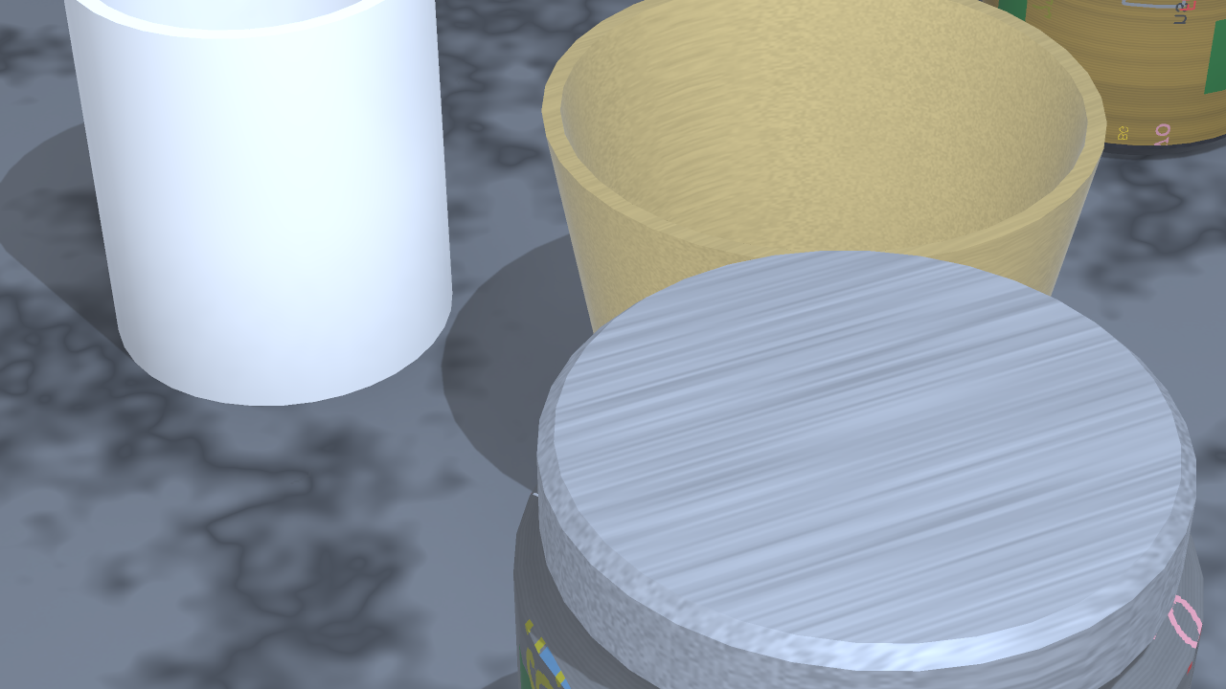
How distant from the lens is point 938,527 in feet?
0.851

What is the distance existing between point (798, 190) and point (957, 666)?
0.198m

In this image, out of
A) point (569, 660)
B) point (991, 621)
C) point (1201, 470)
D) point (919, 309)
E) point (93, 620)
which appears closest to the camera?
point (991, 621)

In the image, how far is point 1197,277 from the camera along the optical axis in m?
0.474

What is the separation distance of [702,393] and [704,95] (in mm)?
150

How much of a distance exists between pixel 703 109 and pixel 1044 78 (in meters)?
0.062

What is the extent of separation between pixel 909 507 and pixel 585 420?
0.039 metres

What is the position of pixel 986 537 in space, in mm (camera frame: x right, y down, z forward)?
(41, 21, 258)

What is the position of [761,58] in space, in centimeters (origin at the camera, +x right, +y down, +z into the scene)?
(2.6, -5.1, 42.1)

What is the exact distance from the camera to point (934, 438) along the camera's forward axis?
272mm

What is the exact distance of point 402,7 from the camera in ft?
1.352

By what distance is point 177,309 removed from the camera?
434 mm

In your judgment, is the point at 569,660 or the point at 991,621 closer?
the point at 991,621

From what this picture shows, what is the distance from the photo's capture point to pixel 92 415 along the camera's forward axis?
44.1cm

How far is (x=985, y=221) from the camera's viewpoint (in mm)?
416

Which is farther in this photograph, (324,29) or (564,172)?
(324,29)

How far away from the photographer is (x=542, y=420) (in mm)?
277

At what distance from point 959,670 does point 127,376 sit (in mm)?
244

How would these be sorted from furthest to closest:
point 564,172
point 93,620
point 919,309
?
point 93,620, point 564,172, point 919,309

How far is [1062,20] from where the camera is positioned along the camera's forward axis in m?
0.495

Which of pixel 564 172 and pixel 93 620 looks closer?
pixel 564 172

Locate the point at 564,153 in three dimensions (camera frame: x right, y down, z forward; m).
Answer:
(-0.008, -0.030, 0.370)
